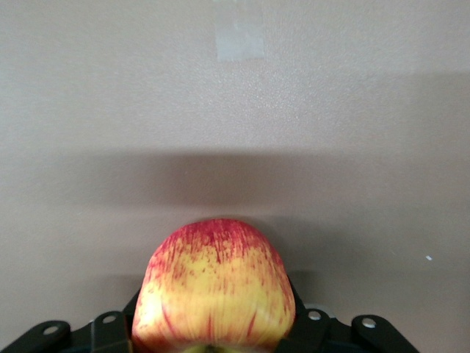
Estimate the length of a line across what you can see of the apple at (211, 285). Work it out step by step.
Actual span ≈ 5.6 cm
Endpoints: (142, 285), (289, 285)
Apparent span = 289 - 142 = 147 px
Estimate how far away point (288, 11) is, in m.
0.138
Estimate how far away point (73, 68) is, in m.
0.141
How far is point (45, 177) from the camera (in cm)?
14.9
